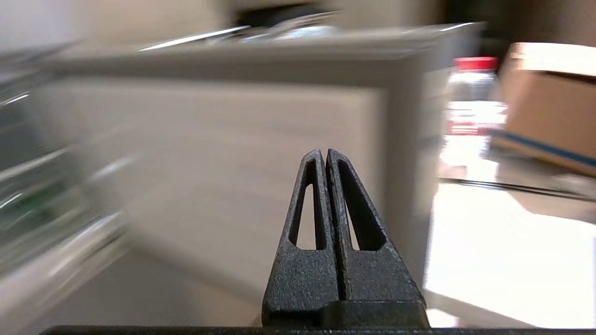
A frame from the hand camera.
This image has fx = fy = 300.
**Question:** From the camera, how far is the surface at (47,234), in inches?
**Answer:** about 23.0 in

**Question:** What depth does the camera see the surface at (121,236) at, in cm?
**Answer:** about 64.4 cm

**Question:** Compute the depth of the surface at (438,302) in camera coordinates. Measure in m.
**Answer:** about 0.382 m

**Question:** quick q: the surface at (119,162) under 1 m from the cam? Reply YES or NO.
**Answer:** YES

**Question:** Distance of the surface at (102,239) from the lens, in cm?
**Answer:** about 62.8 cm

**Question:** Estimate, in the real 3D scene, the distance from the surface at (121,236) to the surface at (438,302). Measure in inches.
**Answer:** about 24.4 in

